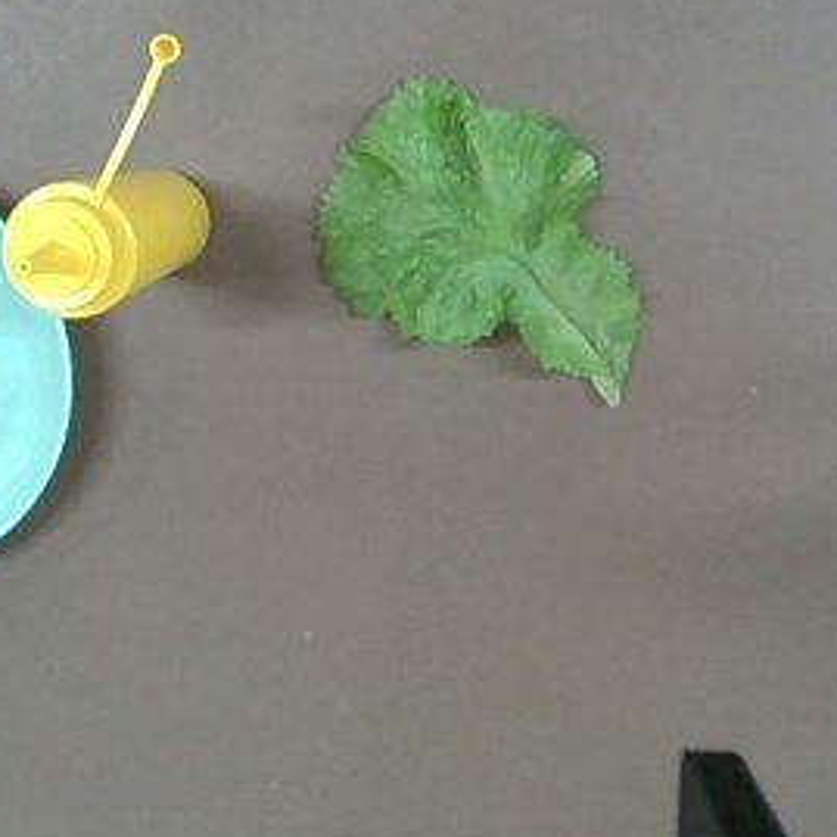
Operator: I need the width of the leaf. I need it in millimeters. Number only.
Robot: 146
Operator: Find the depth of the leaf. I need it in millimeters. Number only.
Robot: 545
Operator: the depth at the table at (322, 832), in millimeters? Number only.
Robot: 605
